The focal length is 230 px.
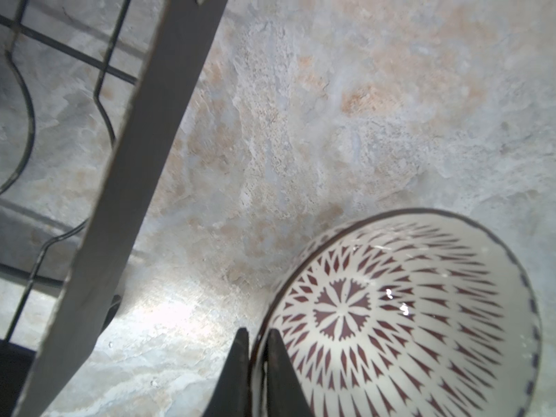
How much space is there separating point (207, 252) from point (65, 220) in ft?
0.245

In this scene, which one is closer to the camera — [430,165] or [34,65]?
[34,65]

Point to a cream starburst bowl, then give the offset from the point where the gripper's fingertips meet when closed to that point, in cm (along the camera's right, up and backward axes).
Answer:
(392,317), offset (6.6, -0.2, -3.2)

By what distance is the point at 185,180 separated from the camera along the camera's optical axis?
12.5 cm

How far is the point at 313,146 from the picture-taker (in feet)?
0.457

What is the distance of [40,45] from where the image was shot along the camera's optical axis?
0.105 meters

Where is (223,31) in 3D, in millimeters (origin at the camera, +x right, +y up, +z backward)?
(-29, 88, -123)

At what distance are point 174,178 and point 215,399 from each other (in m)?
0.100

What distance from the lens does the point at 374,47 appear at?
142 millimetres

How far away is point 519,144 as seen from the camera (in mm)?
169

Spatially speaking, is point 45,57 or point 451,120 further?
point 451,120

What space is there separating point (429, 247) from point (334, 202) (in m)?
0.052

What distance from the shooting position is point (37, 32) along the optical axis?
104 mm

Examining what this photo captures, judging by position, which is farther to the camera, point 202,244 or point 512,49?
point 512,49

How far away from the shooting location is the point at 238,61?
12.6 cm

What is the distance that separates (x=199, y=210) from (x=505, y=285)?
0.461 ft

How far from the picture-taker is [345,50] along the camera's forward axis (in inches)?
5.44

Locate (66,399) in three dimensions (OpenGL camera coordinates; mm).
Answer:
(-122, -102, -125)
